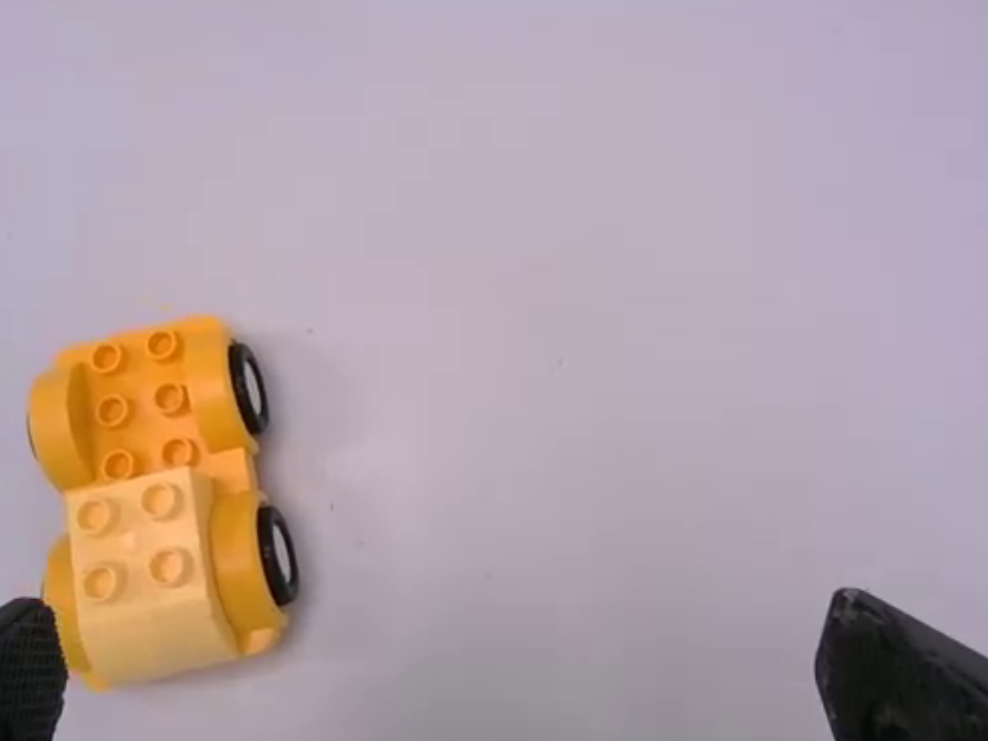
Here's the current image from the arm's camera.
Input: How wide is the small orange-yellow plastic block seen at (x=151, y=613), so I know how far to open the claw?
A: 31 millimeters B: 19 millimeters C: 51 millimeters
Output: A
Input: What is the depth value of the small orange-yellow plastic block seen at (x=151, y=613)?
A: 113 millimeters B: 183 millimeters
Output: B
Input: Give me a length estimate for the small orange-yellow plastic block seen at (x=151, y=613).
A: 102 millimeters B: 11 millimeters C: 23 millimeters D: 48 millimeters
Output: D
